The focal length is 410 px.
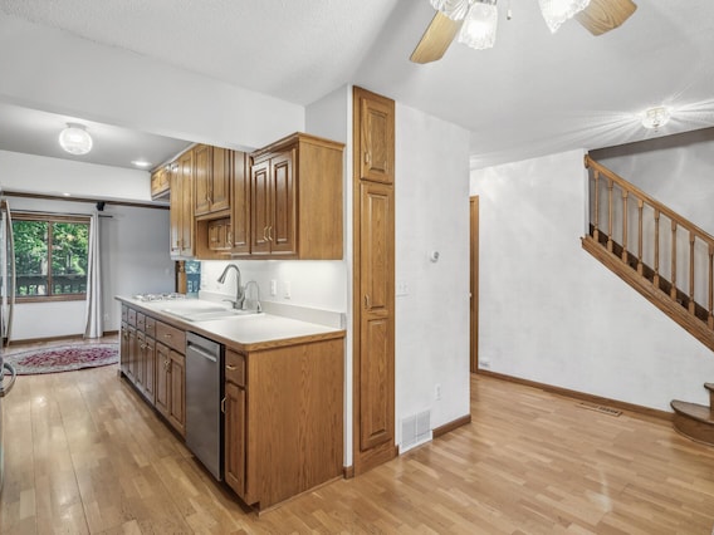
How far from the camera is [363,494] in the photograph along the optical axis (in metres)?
2.37

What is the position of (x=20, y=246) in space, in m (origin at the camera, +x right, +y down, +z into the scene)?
(-5.33, -0.33, 6.66)

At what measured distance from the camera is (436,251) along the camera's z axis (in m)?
3.14

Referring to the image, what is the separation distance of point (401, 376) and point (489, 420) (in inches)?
43.9

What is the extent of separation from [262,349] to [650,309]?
339 centimetres

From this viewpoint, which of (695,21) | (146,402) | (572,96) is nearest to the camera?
(695,21)

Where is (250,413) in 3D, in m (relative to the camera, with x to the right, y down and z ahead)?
(-0.56, 0.77, 2.16)

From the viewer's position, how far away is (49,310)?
6.85 m

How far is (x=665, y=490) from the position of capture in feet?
7.65

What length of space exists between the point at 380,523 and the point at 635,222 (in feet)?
13.2

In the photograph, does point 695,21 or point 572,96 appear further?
point 572,96

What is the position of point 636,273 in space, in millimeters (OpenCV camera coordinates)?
(2561, 51, 3611)

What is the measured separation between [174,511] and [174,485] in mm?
280

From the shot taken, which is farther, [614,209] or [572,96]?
[614,209]

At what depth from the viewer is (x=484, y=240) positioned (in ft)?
15.4

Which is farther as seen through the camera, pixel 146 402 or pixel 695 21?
pixel 146 402

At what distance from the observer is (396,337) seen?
2845mm

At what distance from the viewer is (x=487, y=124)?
326 centimetres

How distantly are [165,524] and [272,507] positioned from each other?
53cm

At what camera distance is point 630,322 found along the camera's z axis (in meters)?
3.61

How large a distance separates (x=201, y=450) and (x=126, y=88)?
2.19 metres

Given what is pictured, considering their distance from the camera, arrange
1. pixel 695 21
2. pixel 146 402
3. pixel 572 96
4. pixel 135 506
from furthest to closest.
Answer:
pixel 146 402 → pixel 572 96 → pixel 135 506 → pixel 695 21

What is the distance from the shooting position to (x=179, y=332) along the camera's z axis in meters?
2.94
